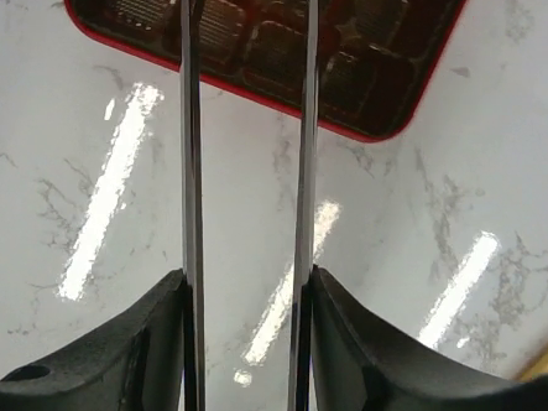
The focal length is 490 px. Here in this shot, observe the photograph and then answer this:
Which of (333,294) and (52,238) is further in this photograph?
(52,238)

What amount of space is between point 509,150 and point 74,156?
0.28m

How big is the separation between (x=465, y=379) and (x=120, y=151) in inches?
10.51

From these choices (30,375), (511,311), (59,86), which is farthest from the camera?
(511,311)

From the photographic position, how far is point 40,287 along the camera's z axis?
1.042ft

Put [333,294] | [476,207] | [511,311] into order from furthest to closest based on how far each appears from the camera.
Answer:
[511,311], [476,207], [333,294]

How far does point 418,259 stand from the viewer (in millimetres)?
346

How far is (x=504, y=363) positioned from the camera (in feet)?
1.26

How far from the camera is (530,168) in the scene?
13.22 inches

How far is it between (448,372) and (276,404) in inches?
12.71

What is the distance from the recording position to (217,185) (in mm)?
312

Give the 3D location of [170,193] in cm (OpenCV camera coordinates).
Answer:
(-6.7, -0.7, 31.0)

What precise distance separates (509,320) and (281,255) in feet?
0.61

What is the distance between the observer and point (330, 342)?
0.10 meters

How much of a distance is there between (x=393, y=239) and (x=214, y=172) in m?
0.13

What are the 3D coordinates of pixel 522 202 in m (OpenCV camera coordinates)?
(0.172, -0.002, 0.343)

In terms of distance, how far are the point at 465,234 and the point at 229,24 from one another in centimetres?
21.3

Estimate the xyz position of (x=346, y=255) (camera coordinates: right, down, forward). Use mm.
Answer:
(50, 35, 339)

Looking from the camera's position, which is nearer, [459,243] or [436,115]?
[436,115]

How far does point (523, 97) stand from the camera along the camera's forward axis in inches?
12.60

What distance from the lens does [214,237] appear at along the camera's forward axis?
1.058 ft

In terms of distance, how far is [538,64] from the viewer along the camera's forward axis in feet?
1.03
